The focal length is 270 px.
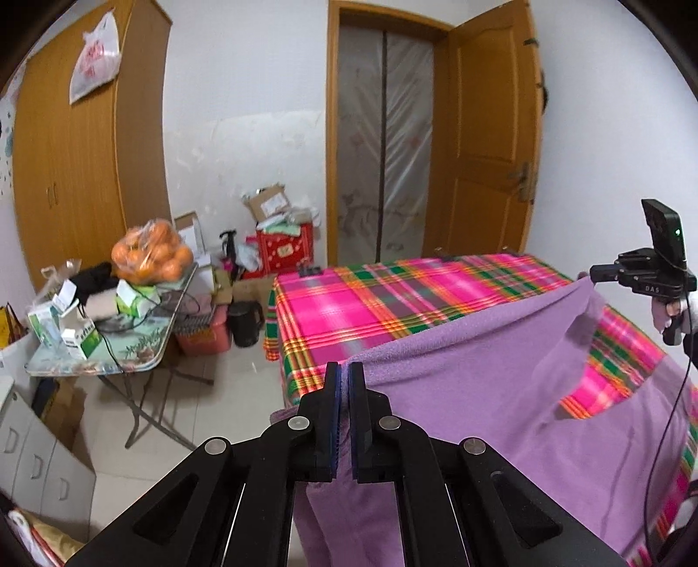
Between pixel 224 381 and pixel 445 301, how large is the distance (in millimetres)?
1099

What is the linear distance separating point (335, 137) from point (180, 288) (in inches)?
46.18

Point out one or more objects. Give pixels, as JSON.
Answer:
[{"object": "wardrobe", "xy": [87, 153]}]

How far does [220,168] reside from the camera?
1269mm

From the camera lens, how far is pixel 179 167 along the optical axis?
1.19 metres

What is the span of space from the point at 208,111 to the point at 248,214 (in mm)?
692

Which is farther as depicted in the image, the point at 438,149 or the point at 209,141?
the point at 438,149

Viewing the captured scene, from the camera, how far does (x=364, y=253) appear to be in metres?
2.09

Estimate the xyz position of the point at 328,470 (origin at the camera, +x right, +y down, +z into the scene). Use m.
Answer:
(-0.005, 0.046, 0.062)

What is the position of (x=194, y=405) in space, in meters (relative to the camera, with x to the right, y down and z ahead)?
(-0.690, 0.475, 1.005)

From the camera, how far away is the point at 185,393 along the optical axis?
1060 mm

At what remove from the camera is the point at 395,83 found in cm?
144.3

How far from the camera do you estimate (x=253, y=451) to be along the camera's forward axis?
0.216 ft

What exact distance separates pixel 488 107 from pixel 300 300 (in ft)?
4.75

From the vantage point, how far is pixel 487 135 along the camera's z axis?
3.674 ft

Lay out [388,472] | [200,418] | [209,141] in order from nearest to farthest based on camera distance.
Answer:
[388,472] < [200,418] < [209,141]

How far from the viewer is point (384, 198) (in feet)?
6.25

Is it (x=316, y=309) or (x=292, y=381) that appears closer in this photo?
(x=292, y=381)
